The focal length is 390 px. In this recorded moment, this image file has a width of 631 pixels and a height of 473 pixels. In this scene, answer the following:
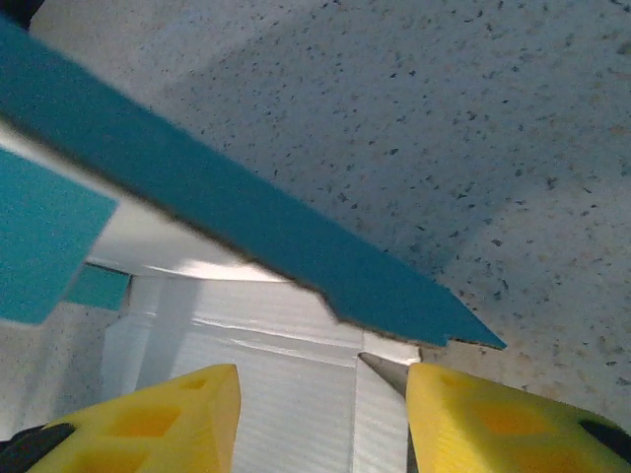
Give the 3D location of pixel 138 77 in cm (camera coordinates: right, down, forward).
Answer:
(-14.5, -13.3, 31.2)

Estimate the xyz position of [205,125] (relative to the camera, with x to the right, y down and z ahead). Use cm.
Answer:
(-6.9, -7.1, 23.8)

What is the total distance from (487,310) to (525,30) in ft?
0.302

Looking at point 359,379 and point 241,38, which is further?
point 241,38

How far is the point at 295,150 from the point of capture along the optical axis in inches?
7.27

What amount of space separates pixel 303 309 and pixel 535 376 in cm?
9.1

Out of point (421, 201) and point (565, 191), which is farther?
point (421, 201)

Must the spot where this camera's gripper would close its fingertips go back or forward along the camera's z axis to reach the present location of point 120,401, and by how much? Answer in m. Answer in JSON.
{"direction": "back", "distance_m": 0.022}

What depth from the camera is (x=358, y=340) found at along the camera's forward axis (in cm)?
14.9

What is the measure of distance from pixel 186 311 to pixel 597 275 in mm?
196

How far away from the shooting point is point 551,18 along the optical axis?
0.394ft

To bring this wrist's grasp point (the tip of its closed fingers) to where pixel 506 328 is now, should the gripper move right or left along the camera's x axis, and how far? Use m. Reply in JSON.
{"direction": "right", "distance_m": 0.056}

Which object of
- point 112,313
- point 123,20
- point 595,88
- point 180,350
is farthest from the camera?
point 123,20

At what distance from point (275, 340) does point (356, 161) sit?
88 mm

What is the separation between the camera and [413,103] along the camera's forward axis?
14.7 cm

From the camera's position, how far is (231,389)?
0.086 meters

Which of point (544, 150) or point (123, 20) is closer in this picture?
point (544, 150)

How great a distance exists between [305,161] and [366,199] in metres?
0.041

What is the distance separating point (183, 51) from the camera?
269mm

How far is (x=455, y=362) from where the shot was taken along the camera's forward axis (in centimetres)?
12.5

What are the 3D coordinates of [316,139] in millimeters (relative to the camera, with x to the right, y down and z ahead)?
(0, -46, 177)

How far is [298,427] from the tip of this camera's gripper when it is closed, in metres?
0.082

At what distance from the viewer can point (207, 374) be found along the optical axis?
0.083 meters

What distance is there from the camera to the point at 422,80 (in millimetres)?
146

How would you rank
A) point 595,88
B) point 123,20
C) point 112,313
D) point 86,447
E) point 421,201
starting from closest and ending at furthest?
point 86,447
point 595,88
point 421,201
point 112,313
point 123,20

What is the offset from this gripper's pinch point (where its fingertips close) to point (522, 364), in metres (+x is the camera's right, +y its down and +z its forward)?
(0.059, 0.002, 0.020)

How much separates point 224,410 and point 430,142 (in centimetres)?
11.2
